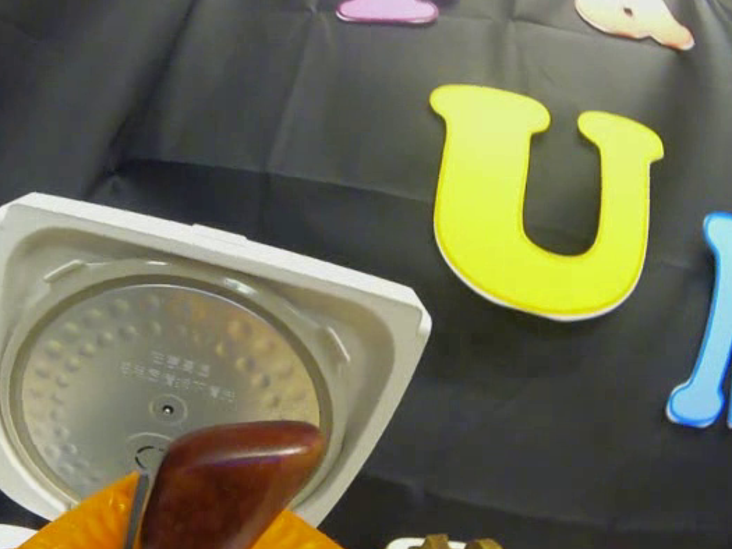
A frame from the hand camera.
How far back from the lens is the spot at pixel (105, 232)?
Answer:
7.0 in.
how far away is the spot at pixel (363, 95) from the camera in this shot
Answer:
27.3 in.
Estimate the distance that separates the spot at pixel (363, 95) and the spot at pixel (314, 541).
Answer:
28.3 in.
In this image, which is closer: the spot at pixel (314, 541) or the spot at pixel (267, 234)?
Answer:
The spot at pixel (314, 541).
